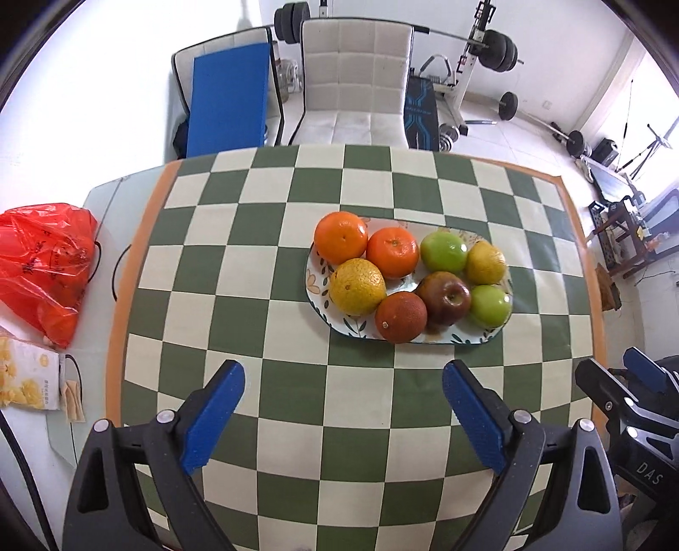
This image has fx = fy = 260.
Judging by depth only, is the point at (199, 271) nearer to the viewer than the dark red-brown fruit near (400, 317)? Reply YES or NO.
NO

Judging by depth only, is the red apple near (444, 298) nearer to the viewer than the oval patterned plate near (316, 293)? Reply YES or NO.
YES

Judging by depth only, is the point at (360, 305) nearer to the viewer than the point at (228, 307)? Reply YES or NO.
YES

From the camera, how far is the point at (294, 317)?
about 31.0cm

